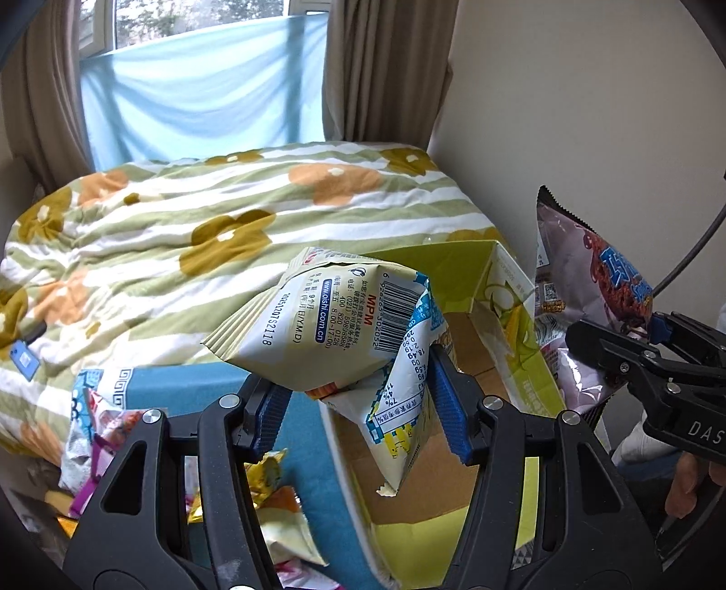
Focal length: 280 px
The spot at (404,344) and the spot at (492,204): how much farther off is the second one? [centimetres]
81.2 cm farther.
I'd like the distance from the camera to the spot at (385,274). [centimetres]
Around 11.8 cm.
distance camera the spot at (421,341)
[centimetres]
That's 11.1 cm.
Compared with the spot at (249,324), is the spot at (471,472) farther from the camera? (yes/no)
yes
